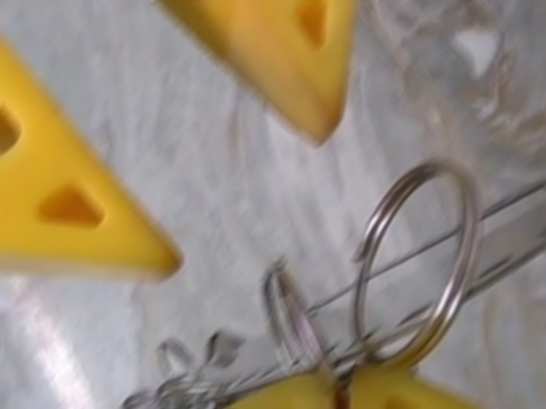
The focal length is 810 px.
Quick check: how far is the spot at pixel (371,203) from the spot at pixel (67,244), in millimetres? 264
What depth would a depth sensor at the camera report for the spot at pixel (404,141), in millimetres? 345
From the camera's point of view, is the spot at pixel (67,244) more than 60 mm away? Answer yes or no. Yes.
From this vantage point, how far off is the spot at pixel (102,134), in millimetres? 363
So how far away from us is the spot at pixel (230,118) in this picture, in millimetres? 356
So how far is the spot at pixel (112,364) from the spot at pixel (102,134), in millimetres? 98
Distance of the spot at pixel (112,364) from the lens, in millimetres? 353
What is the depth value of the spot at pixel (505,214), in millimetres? 337
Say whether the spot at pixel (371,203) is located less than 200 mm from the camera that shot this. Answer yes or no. No.
